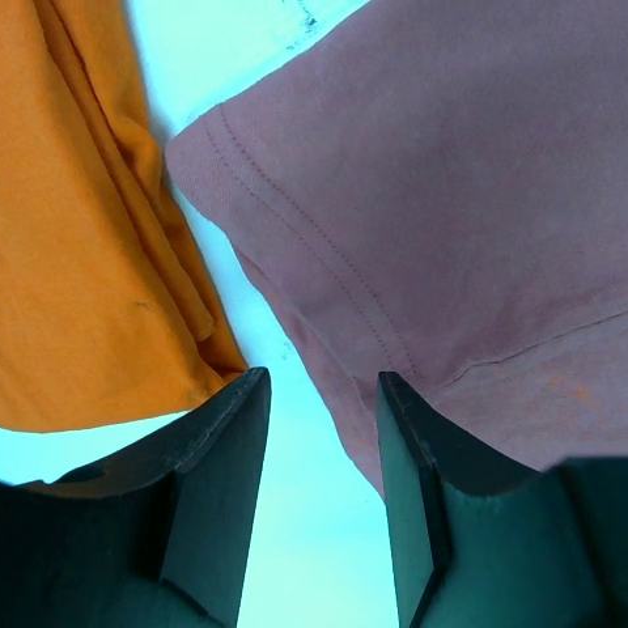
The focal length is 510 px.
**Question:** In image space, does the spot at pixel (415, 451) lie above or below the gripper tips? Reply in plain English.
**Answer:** In the image, the spot at pixel (415, 451) is below the gripper tips.

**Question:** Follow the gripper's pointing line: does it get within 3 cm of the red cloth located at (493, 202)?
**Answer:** Nope

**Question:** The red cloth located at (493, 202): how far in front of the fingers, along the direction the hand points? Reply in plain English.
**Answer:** 4.1 cm ahead.

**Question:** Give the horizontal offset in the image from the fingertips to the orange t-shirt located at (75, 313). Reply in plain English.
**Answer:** 8.6 cm left or so.

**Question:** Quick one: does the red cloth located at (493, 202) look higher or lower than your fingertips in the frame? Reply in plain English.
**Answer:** In the frame, the red cloth located at (493, 202) appears higher than the fingertips.

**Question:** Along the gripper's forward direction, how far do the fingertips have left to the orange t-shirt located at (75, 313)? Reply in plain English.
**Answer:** It's 3.0 cm.

